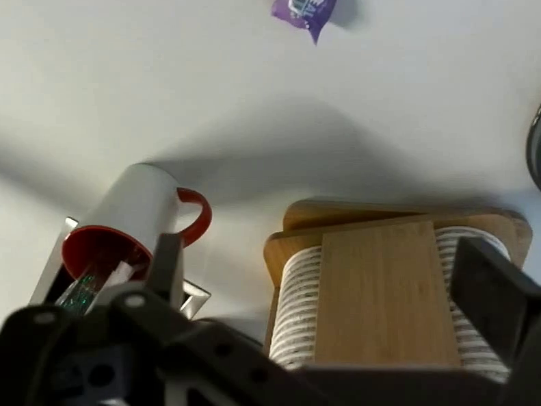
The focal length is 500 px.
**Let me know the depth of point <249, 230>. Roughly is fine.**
52 cm

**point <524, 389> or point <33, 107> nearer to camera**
point <524, 389>

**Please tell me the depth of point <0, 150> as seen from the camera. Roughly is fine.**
50 cm

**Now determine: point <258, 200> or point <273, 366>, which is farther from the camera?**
point <258, 200>

